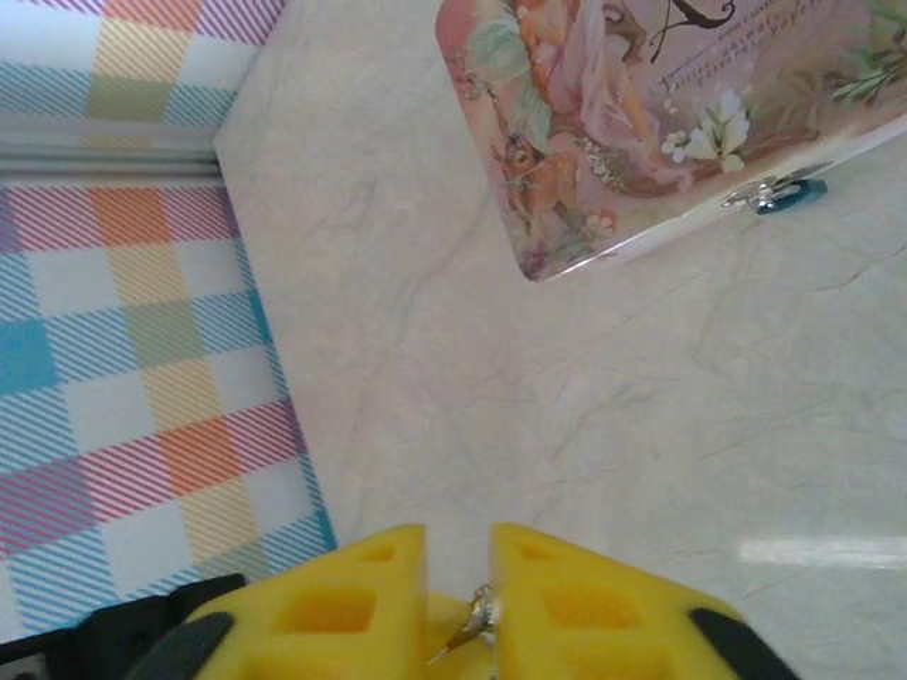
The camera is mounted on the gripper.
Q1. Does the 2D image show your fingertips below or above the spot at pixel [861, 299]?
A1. In the 2D image, the fingertips are below the spot at pixel [861, 299].

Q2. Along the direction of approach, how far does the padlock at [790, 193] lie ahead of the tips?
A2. 18.6 cm.

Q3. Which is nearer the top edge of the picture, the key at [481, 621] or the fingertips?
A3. The fingertips are nearer the top of the picture than the key at [481, 621].

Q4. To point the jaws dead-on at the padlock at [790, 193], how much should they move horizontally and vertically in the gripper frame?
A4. You'd move 15.3 cm to the right and 2.3 cm up.

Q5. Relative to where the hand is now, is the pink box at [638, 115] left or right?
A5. From what I can see, right.

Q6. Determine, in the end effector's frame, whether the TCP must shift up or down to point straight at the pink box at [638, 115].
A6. It's up.

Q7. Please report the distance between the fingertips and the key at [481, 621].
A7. Around 1.5 cm to the key at [481, 621].

